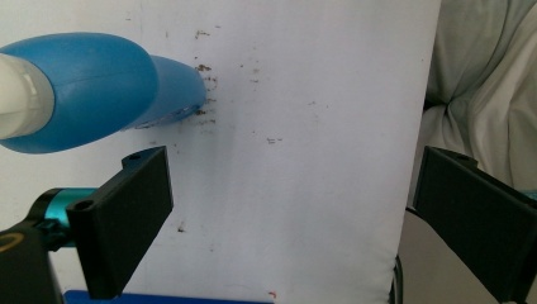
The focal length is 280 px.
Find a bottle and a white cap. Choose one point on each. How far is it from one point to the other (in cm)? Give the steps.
Bottle: at (86, 88), depth: about 12.0 cm
White cap: at (27, 93), depth: about 10.2 cm
Difference across the image: about 1.2 cm
Depth difference = 12.0 - 10.2 = 1.8 cm
Straight-line distance = sqrt(difference across the image^2 + depth difference^2) = sqrt(1.2^2 + 1.8^2) = 2.2 cm
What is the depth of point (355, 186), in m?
0.310
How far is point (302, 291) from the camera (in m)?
0.331
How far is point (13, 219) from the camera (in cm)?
30.2
